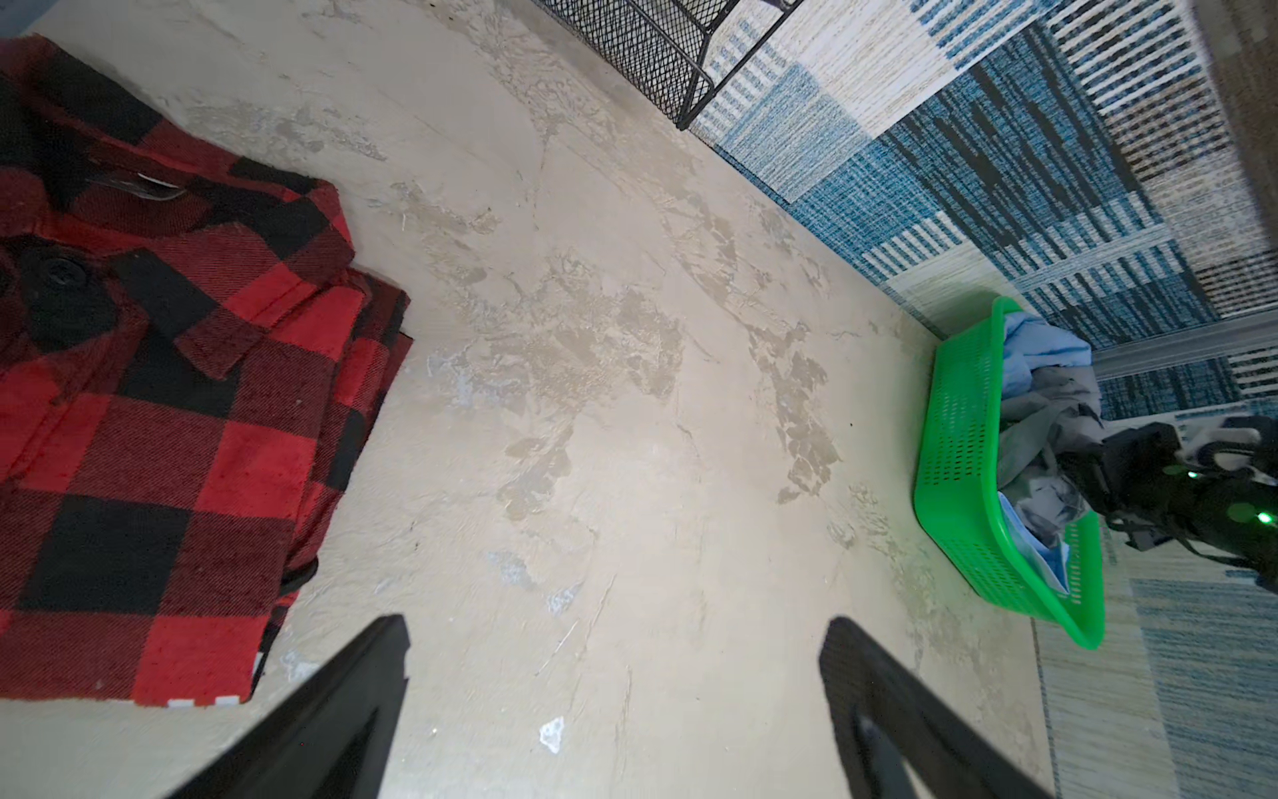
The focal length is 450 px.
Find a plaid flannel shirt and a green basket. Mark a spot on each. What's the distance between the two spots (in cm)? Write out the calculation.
Plaid flannel shirt: pixel (202, 345), depth ≈ 19.2 cm
Green basket: pixel (956, 492), depth ≈ 49.5 cm
Gap across the image ≈ 57.3 cm
Depth gap = 49.5 - 19.2 = 30.3 cm
Straight-line distance = √(gap across the image² + depth gap²) = √(57.3² + 30.3²) = 64.8 cm
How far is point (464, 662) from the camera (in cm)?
25.8
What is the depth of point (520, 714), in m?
0.266
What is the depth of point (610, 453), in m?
0.342
